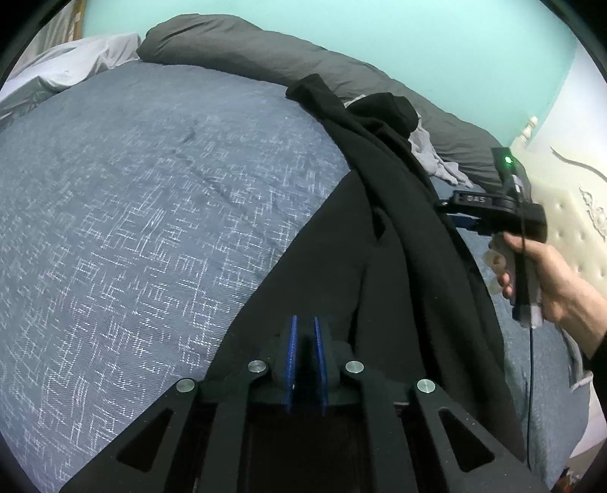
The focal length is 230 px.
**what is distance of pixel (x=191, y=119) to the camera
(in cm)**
28.8 centimetres

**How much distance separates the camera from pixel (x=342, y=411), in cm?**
6.5 centimetres

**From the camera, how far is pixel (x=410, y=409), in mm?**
62 millimetres

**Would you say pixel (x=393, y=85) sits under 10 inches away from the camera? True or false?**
false

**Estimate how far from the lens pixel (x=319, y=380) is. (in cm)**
7.4 centimetres

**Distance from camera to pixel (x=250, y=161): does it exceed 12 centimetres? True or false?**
true

